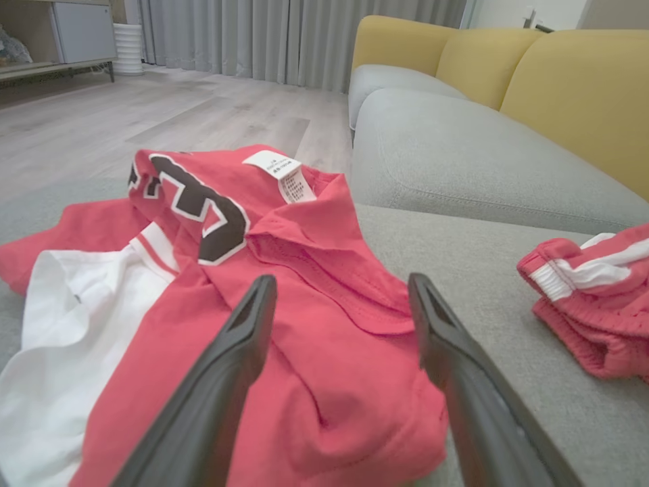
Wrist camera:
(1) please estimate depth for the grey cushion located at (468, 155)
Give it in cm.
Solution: 60.8 cm
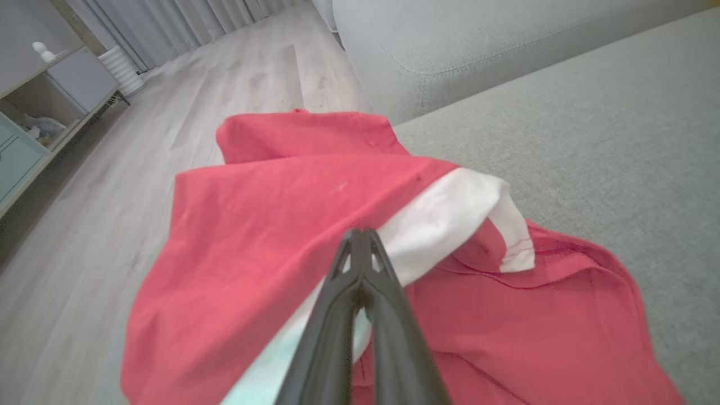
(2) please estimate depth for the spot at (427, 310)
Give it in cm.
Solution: 13.3 cm
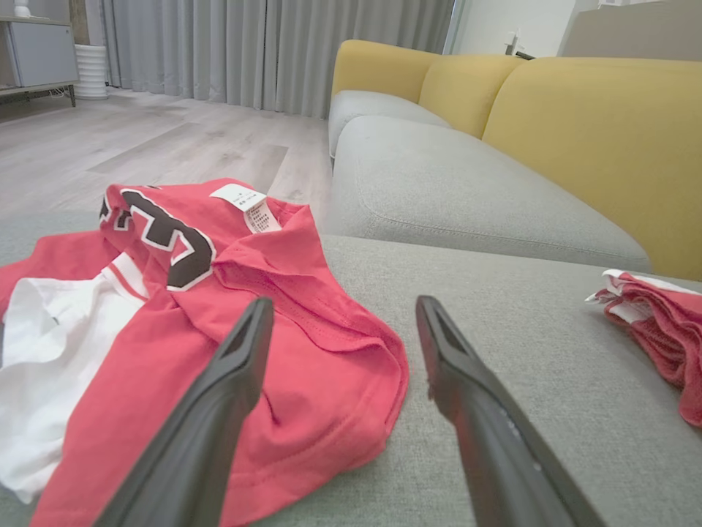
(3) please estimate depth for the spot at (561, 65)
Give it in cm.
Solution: 115.5 cm
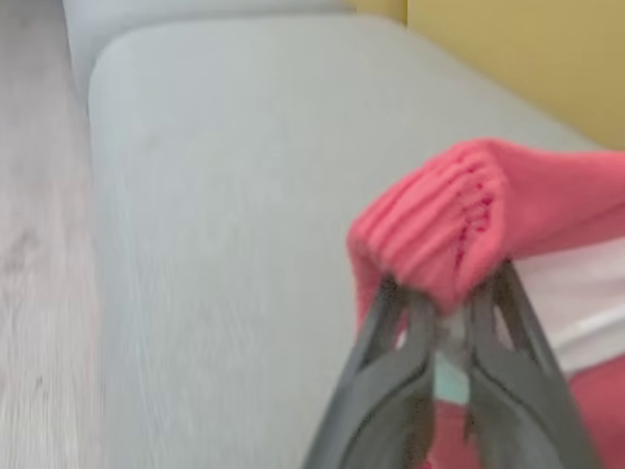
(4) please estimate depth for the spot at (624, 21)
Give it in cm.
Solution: 77.5 cm
